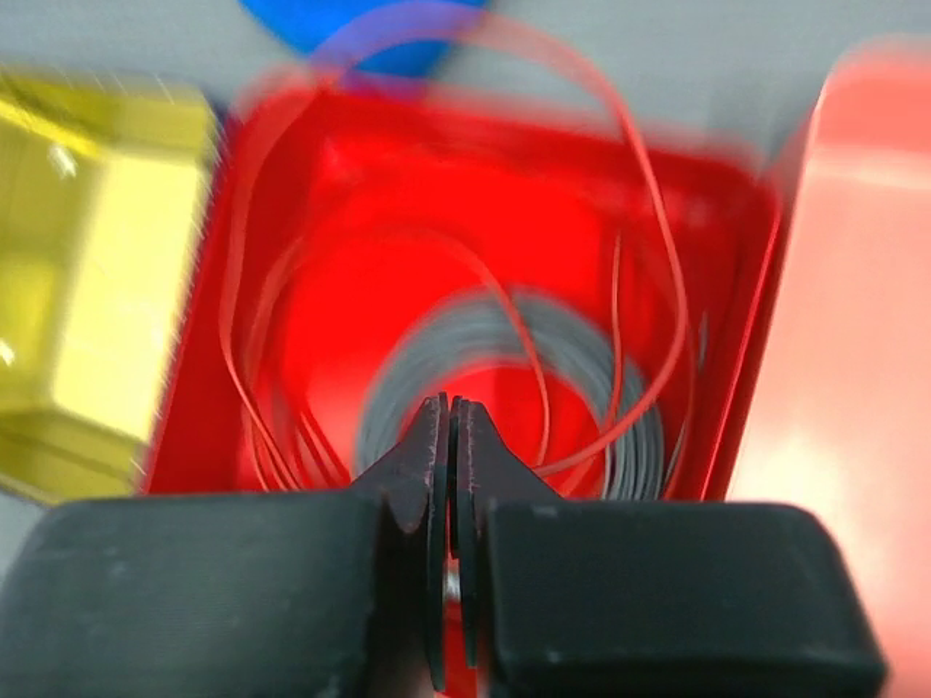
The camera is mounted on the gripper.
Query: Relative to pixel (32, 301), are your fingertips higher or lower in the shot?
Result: The fingertips are lower in the shot.
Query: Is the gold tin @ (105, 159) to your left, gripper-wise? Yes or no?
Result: yes
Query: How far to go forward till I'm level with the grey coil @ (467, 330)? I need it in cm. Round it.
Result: Still 7 cm.
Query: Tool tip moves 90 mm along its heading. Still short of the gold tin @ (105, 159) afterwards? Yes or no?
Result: yes
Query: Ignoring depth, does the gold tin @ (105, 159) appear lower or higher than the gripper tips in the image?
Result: The gold tin @ (105, 159) is higher in the image.
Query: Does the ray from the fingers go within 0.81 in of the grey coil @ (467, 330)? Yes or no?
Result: no
